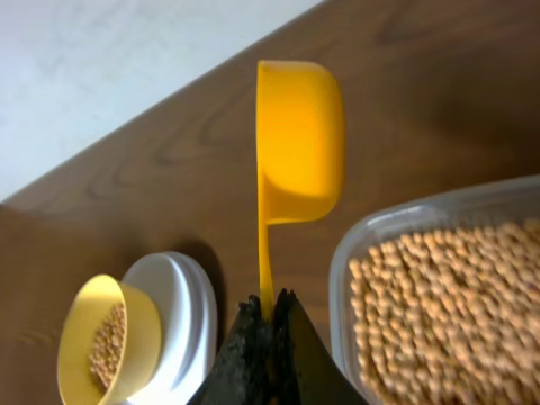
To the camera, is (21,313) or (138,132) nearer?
(138,132)

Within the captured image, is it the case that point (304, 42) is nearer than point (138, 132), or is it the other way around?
point (304, 42)

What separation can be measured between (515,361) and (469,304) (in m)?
0.030

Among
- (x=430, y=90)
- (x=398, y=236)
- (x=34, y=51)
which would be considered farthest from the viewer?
(x=34, y=51)

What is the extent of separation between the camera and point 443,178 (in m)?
0.264

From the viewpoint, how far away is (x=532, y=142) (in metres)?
0.237

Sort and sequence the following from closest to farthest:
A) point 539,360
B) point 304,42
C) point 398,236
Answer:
point 539,360 → point 398,236 → point 304,42

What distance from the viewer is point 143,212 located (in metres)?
0.492

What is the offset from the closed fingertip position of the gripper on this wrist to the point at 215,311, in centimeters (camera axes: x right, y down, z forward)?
(-4.9, 6.7, 24.6)

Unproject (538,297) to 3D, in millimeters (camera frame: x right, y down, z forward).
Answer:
(130, 46, 178)

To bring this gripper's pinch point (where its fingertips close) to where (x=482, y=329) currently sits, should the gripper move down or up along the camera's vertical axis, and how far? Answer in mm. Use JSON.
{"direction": "down", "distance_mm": 29}

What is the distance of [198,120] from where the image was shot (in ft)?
1.576

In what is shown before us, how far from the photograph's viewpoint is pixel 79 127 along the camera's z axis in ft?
2.059

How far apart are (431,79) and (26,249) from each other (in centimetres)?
77.3

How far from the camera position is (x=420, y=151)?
11.08 inches

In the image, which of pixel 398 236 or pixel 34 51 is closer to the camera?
pixel 398 236

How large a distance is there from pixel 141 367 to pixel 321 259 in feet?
0.568

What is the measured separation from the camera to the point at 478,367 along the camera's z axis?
0.178 m

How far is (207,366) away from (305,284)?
114 millimetres

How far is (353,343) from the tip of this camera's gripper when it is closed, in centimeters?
12.3

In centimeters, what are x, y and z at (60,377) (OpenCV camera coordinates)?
(-19.8, 16.5, 33.7)

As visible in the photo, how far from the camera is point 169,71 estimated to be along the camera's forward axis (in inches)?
19.83

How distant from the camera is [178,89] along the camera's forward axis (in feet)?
1.764

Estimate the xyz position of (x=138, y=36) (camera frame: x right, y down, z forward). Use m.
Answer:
(-0.163, -0.207, 0.447)

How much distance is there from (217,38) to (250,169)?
185mm

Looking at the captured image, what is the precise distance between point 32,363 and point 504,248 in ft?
2.129

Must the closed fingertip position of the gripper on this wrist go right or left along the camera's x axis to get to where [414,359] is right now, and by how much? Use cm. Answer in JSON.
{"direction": "right", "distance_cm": 7.7}
